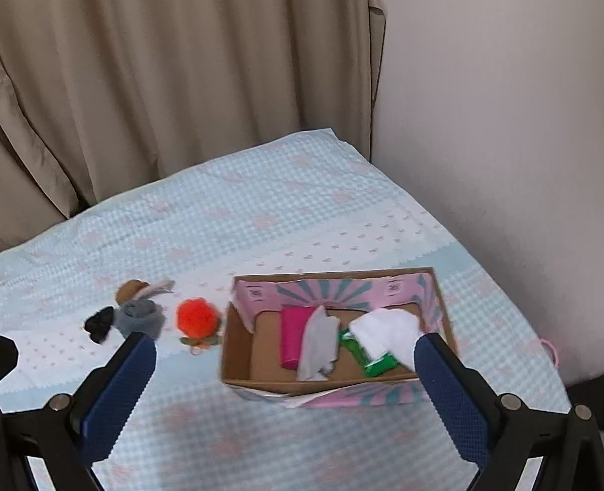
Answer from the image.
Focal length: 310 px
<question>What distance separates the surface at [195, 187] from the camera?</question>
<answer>708 mm</answer>
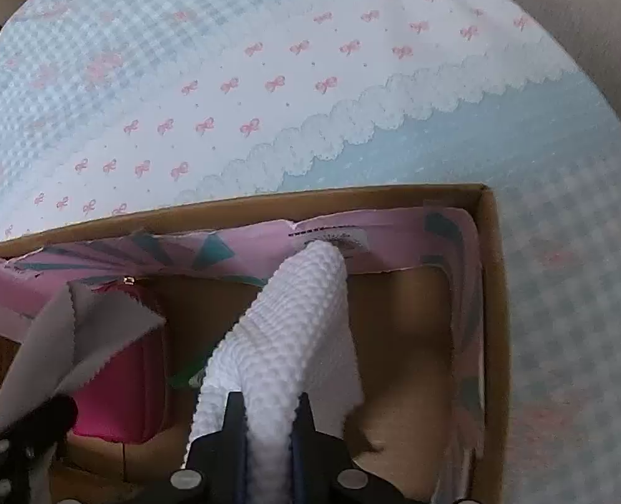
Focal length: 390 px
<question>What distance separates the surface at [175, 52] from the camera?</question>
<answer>282 mm</answer>
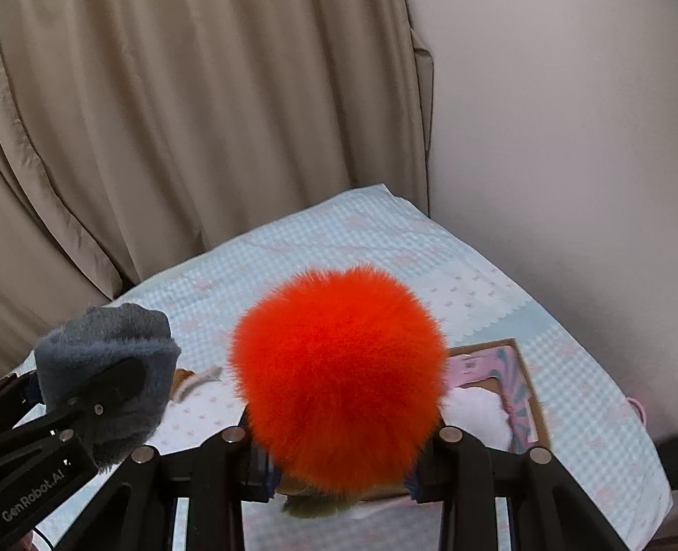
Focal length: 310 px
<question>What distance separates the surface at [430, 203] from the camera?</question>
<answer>963 mm</answer>
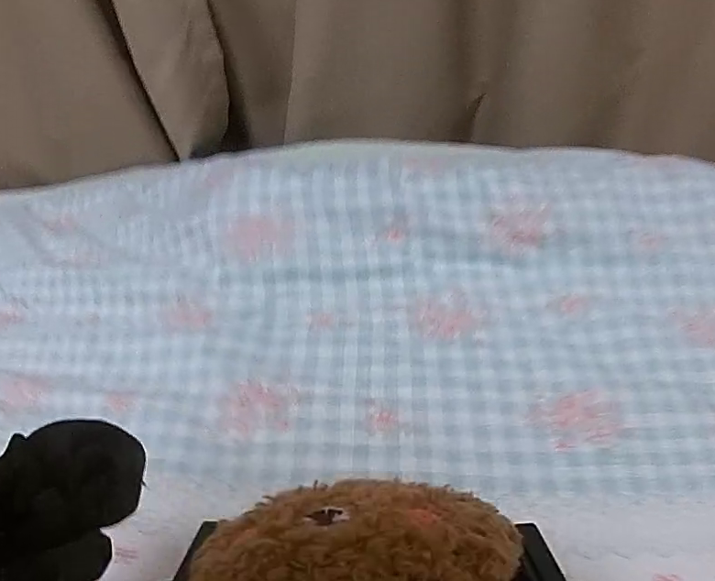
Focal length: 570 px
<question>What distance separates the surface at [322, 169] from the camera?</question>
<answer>440 mm</answer>
